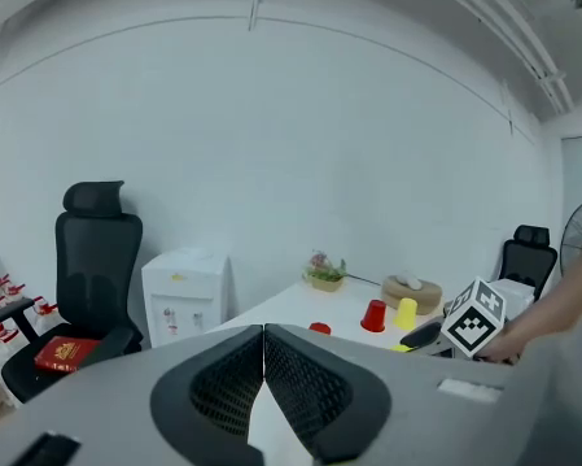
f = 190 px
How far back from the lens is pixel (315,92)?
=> 89.3 cm.
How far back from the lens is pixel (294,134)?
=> 90.9 cm.
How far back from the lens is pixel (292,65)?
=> 84.5 cm.
